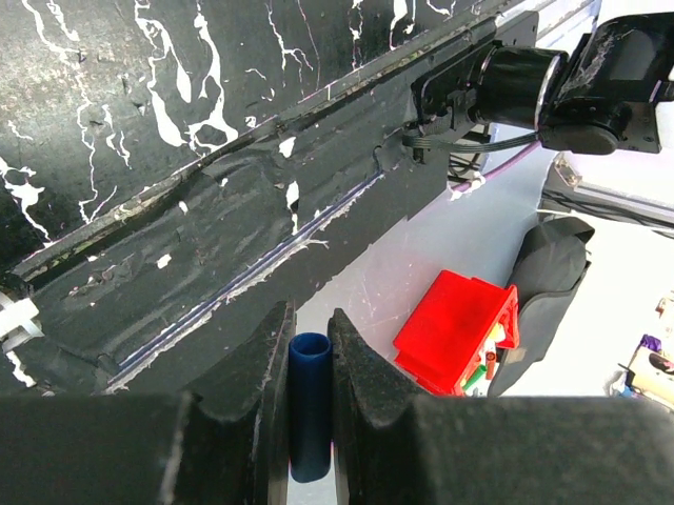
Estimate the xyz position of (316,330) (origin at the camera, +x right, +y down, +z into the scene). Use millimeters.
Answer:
(-16, 60, 350)

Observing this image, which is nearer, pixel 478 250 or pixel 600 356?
pixel 478 250

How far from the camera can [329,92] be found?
272 millimetres

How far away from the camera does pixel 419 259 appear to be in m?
0.447

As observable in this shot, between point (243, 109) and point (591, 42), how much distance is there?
0.855ft

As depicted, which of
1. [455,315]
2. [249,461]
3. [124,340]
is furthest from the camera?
[455,315]

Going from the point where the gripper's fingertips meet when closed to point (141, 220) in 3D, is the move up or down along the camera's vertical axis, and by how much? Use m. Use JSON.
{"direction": "up", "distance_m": 0.035}

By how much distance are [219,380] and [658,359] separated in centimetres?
298.6

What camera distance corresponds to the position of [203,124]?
0.698ft

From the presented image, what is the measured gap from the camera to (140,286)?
0.722 ft

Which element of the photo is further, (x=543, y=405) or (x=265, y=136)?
(x=265, y=136)

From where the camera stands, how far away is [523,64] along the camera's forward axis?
0.356 metres

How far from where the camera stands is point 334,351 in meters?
0.103

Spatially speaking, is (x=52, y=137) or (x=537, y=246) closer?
(x=52, y=137)

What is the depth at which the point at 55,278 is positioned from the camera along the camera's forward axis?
0.614ft

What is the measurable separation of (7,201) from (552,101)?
346 mm

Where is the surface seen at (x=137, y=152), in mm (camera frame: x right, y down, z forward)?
(-86, -43, 193)

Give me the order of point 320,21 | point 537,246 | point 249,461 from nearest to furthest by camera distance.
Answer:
point 249,461 → point 320,21 → point 537,246

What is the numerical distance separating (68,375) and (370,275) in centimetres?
23.9

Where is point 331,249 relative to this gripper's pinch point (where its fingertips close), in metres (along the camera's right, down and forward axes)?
(0.004, -0.022, 0.176)

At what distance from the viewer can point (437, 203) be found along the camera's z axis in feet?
1.419

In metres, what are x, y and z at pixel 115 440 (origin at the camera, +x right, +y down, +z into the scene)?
(-0.016, 0.013, 0.031)

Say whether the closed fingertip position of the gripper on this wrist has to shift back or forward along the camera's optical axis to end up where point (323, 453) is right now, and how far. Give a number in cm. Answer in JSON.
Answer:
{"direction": "back", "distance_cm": 3.4}

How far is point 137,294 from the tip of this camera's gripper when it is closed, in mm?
115

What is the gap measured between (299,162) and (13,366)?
0.178 metres

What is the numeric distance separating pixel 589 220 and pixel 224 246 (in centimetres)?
64.1

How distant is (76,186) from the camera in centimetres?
17.8
